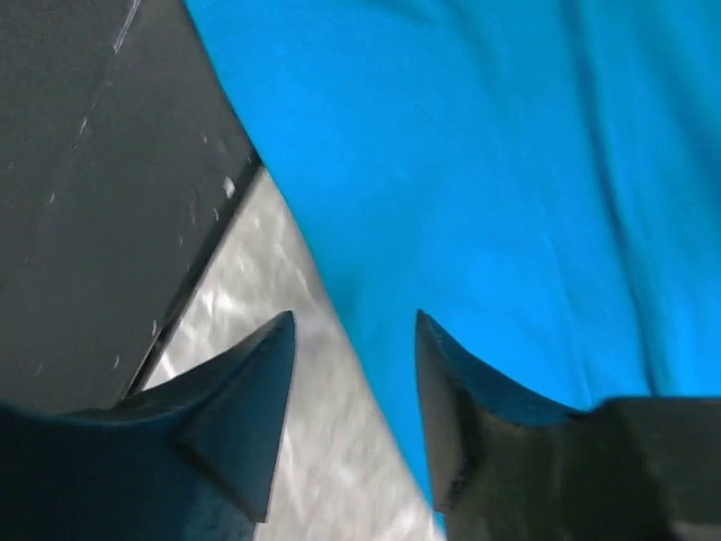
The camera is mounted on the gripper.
The camera is separated from point <592, 194> by 0.206 m.
Point <625, 109> appears at a camera distance of 0.195 m.
Point <544, 132> has a depth from the camera of 0.194 m.
Looking through the camera, point <410, 522> is about 0.273 m away.
Looking through the camera, point <648, 360> is about 0.245 m away.
The direct distance between point <648, 360> and point <544, 132> works out to 0.145 m.
The distance between the lens and point <252, 507> is 0.098 m.
